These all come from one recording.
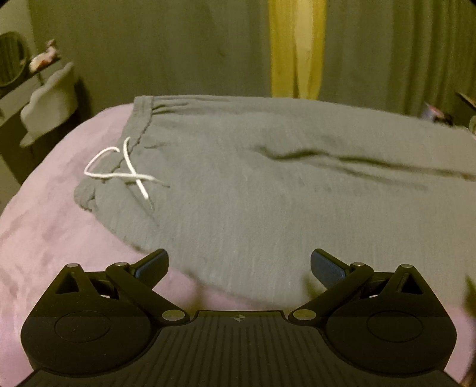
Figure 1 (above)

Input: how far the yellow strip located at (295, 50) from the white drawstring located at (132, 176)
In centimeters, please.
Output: 111.3 cm
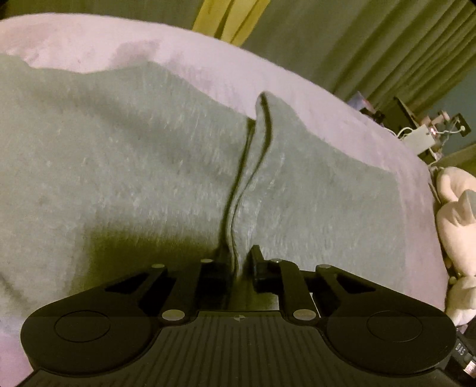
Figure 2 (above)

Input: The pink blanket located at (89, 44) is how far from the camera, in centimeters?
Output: 19.6 cm
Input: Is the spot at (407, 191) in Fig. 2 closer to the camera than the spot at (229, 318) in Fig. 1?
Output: No
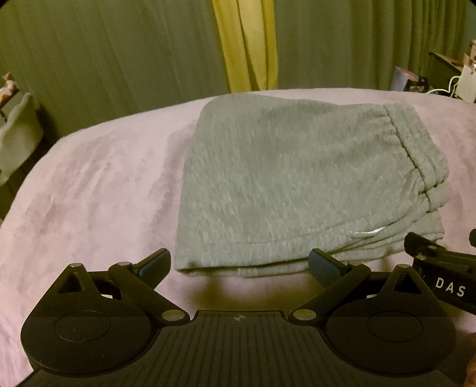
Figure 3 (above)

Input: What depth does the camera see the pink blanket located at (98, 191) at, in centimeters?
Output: 33.4 cm
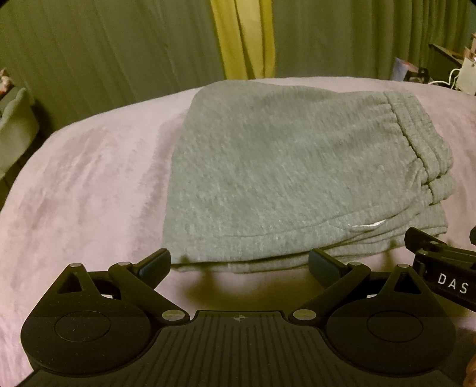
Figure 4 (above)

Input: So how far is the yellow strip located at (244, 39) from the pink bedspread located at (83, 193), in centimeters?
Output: 96.5 cm
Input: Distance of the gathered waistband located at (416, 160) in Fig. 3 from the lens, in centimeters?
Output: 20.2 cm
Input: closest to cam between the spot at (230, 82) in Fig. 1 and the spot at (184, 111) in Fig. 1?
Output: The spot at (184, 111) in Fig. 1
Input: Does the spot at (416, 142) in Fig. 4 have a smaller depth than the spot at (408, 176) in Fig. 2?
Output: Yes
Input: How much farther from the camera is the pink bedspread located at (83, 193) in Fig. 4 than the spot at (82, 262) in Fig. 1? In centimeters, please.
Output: 6.9 cm
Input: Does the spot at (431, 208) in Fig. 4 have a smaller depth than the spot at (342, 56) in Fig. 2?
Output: Yes
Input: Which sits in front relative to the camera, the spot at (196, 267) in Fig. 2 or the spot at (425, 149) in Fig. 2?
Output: The spot at (196, 267) in Fig. 2
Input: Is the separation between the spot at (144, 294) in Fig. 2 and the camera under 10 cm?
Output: Yes
